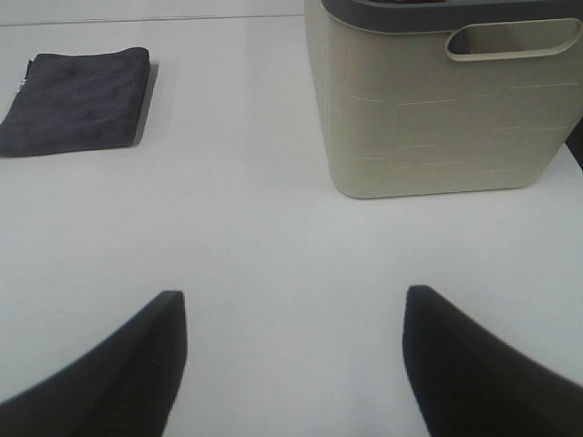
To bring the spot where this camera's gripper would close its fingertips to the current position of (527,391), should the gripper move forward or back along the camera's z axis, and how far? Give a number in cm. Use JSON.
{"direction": "back", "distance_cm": 4.9}

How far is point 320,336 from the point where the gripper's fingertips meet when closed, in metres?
0.261

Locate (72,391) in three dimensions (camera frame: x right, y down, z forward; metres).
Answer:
(-0.035, 0.030, 0.073)

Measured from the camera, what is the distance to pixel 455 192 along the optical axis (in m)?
0.463

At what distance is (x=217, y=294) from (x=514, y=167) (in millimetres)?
299

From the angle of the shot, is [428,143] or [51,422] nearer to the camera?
[51,422]

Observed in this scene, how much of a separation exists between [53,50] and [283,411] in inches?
22.74

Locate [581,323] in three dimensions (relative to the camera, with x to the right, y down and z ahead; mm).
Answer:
(235, 98, 373)

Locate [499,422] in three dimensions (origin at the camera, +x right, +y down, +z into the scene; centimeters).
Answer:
(3.3, 3.5, 7.3)

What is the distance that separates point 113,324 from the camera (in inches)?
14.90

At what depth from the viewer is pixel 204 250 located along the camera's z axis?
0.424 metres

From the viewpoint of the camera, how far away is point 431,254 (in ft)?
1.368

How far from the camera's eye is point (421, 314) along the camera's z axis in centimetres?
10.6

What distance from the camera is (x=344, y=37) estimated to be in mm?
324

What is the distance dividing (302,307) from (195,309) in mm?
91

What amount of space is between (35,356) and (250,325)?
0.557ft

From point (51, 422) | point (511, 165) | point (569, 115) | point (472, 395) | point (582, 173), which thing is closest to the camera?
point (51, 422)

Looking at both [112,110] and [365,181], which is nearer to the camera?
[365,181]

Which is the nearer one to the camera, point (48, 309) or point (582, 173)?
point (48, 309)

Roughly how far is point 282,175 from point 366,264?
135 mm

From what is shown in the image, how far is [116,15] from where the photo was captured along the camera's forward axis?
0.703 m

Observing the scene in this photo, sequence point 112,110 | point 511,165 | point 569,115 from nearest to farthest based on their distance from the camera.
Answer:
point 569,115 < point 511,165 < point 112,110

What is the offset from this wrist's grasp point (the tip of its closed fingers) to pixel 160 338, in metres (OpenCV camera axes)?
(-0.028, -0.003, -0.023)

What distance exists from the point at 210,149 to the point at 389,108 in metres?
0.226

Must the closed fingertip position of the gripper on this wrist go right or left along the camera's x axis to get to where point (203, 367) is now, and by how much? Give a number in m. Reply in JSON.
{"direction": "left", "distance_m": 0.068}

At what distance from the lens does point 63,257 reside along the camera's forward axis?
0.422 m

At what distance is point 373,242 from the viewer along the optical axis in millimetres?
427
